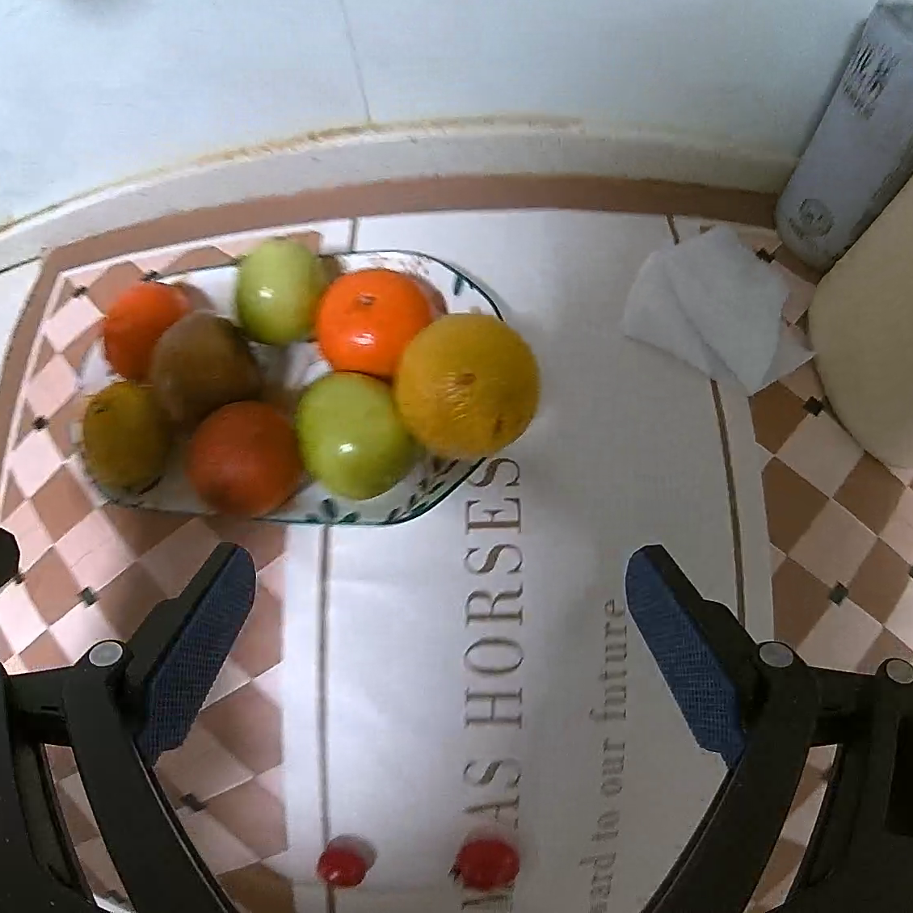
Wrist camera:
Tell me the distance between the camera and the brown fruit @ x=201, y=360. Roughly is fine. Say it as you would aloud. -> Twenty-three centimetres.
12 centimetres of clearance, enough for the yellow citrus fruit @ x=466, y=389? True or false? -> True.
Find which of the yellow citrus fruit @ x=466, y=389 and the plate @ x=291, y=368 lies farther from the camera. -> The plate.
